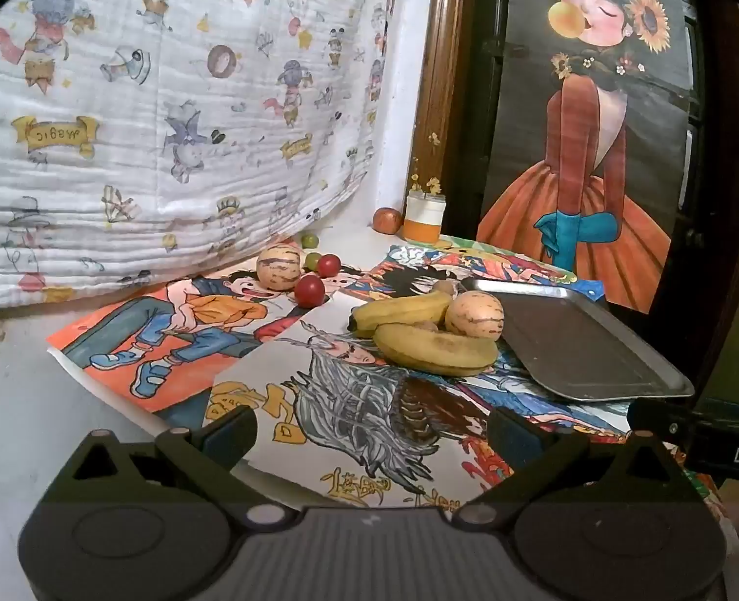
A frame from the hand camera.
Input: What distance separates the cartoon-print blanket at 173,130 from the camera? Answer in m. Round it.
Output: 0.25 metres.
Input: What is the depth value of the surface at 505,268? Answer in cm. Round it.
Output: 56 centimetres from the camera.
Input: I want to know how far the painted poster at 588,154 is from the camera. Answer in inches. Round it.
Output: 32 inches.
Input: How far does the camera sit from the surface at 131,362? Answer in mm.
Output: About 205 millimetres.
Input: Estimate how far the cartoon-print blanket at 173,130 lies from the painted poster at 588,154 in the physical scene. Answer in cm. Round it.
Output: Somewhere around 99 centimetres.
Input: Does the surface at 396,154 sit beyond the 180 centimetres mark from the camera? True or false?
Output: False.
